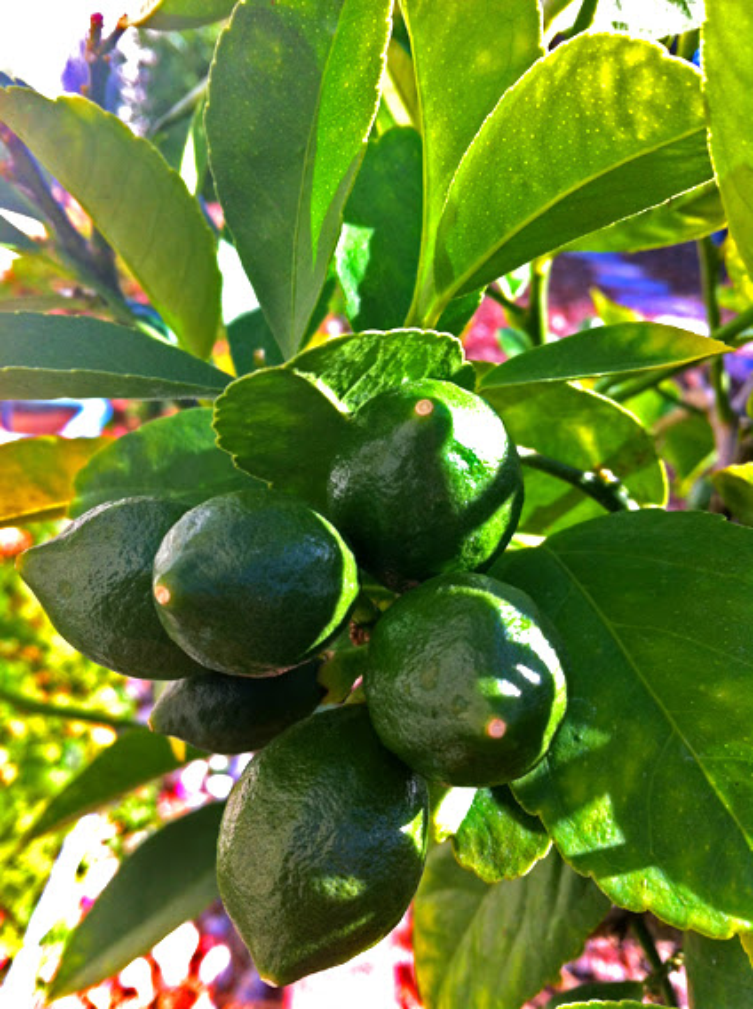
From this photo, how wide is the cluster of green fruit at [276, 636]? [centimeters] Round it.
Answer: 13 cm.
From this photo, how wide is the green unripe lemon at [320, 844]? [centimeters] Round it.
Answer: 4 cm.
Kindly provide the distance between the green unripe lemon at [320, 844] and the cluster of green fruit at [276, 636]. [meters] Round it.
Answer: 0.05 m.
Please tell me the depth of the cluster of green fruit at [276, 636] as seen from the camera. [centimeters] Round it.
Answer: 28 cm.
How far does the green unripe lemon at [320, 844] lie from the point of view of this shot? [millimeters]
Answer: 282 mm.
